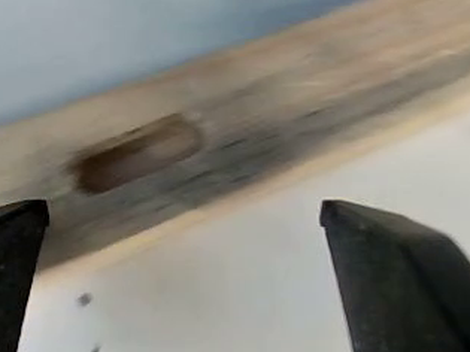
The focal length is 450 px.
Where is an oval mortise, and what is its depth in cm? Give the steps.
Pixel: (141, 152)
Edges: (78, 177), (197, 129)
Span in the image = sqrt((197 - 78)^2 + (177 - 129)^2) = 128 px
Physical span ≈ 3.2 cm
Distance = focal length * physical span / span in the image = 450 * 3.2 / 128 = 11.2 cm
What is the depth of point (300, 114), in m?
0.12
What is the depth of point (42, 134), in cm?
11.2
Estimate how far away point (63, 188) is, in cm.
10.9
